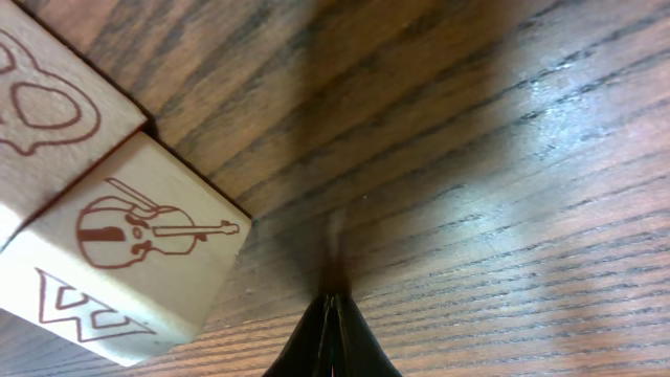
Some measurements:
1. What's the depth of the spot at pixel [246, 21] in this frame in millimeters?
54
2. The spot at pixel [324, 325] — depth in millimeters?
74
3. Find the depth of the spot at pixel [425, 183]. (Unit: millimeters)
69
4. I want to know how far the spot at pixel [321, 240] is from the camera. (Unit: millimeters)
83
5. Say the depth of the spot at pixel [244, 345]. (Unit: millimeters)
122
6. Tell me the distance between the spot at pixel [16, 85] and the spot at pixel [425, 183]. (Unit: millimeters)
72
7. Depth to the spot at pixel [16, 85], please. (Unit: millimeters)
53
